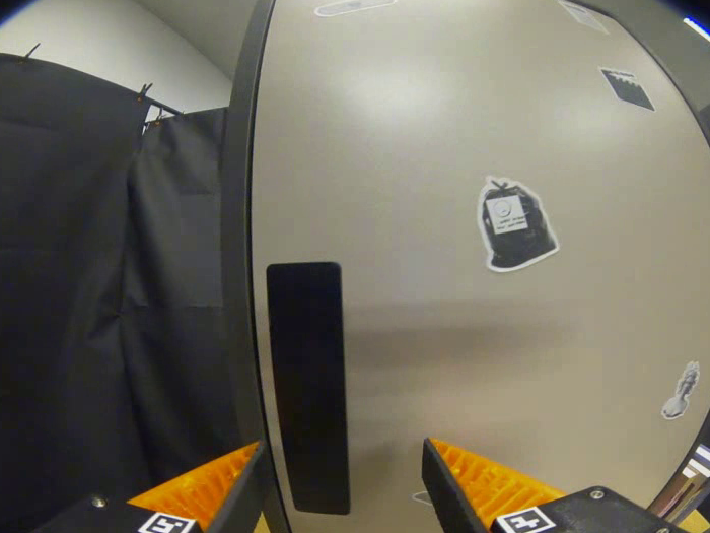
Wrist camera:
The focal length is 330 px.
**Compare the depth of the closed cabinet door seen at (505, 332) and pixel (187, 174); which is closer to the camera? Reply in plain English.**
The closed cabinet door seen at (505, 332), I think.

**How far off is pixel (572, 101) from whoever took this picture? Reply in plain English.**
Close to 14.5 cm.

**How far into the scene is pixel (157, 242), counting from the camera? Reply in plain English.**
I'd estimate 89.9 cm.

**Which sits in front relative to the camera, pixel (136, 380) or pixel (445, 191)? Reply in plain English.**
Pixel (445, 191) is nearer.

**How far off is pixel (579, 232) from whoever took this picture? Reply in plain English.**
Its depth is about 14.2 cm.

